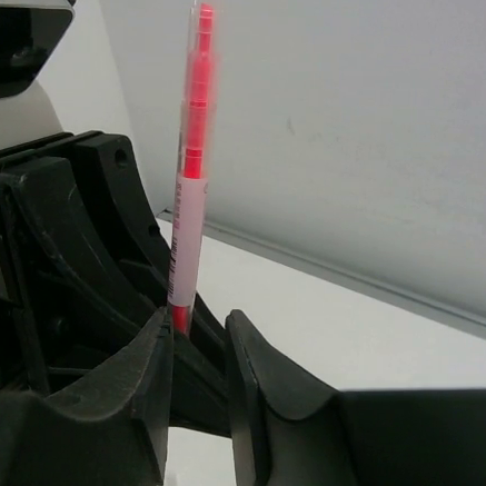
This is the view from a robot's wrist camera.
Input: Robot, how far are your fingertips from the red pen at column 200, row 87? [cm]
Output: Estimated at 7.5 centimeters.
